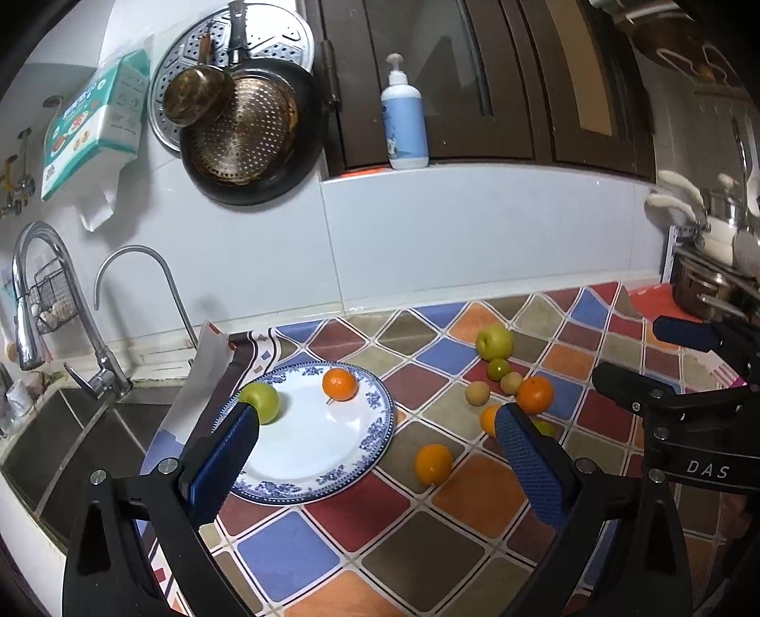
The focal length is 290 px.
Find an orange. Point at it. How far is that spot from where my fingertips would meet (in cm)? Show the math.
Where the fingertips would meet: pixel (375, 398), depth: about 13.1 cm
Orange: pixel (340, 385), depth: about 32.1 cm
Forward = object depth - fingertip depth = 32.1 - 13.1 = 19.0 cm
Right of the fingertips: about -4.0 cm
Down from the fingertips: about 3.5 cm
Distance = sqrt(forward^2 + right^2 + down^2) = sqrt(19.0^2 + (-4.0)^2 + 3.5^2) = 19.7 cm
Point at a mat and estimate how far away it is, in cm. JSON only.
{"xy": [380, 537], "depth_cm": 18.4}
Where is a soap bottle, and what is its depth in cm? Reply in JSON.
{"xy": [404, 128], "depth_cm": 34.4}
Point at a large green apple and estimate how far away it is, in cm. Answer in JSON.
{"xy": [495, 341], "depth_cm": 34.1}
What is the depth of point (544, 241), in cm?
41.5
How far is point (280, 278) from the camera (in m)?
0.435
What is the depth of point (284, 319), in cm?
46.1
